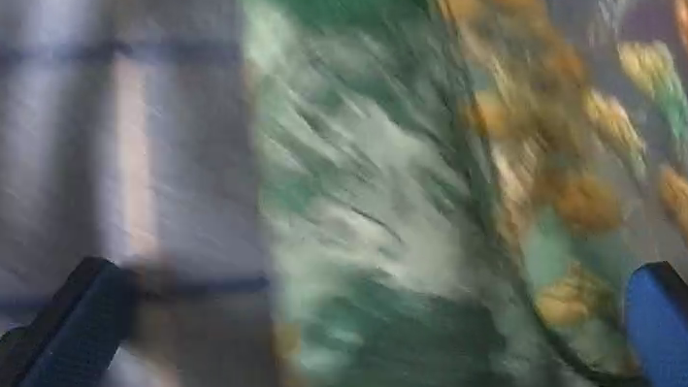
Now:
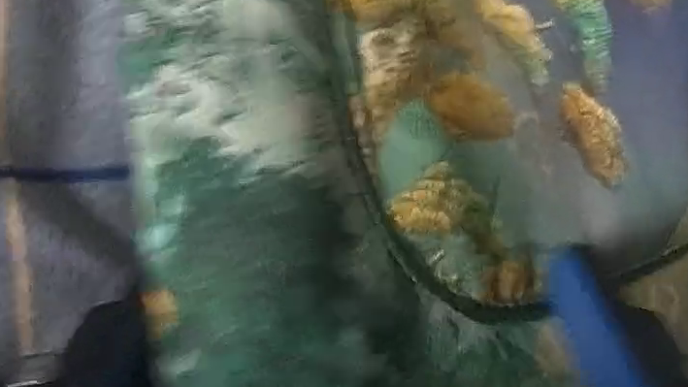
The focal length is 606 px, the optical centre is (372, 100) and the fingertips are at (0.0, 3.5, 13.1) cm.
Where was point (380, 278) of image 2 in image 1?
[534, 370]
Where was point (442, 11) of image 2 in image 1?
[556, 118]
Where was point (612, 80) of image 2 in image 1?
out of view
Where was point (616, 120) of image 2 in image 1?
out of view
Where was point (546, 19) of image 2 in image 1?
[639, 111]
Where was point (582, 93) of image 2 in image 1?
[674, 175]
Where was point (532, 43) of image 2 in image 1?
[630, 135]
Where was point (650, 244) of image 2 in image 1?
out of view
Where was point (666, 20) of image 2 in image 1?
out of view
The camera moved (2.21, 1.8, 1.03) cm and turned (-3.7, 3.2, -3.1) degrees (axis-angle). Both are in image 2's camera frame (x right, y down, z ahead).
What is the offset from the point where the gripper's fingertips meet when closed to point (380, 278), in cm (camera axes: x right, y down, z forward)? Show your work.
Same point in image 1: (534, 370)
Lens distortion: too large to triangulate
Depth by eye ≈ 11.3 cm
Right of the camera = (x − centre x) × depth ÷ focal length = (380 − 372) × 11.3 ÷ 606 = 0.1 cm
Down from the camera = (y − centre y) × depth ÷ focal length = (278 − 100) × 11.3 ÷ 606 = 3.3 cm
Offset = (right, down, depth) − fingertips = (0.1, 3.3, 11.3) − (0.0, 3.5, 13.1) = (0.1, -0.2, -1.8) cm
Between the fingers? yes
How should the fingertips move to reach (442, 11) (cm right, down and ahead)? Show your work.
Same point in image 1: (556, 118)
Lens distortion: small
With the camera's turn undone = (556, 118) rotated by (3.7, -3.2, 3.1) degrees = (519, 88)
Parallax in x = 519 − 442 = 77 px
Pixels from centre = 519 − 372 = 147 px
Depth = (focal length × move right − pixels from centre × move ahead) ÷ parallax = (606 × 2.21 − 147 × 1.03) ÷ 77 = (1339.26 − 151.41) ÷ 77 = 1187.85 ÷ 77 = 15.4 cm
Right of the camera = (x − centre x) × depth ÷ focal length = (442 − 372) × 15.4 ÷ 606 = 1.8 cm
Down from the camera = (y − centre y) × depth ÷ focal length = (11 − 100) × 15.4 ÷ 606 = -2.3 cm
Offset = (right, down, depth) − fingertips = (1.8, -2.3, 15.4) − (0.0, 3.5, 13.1) = (1.8, -5.8, 2.3) cm
Between the fingers? no
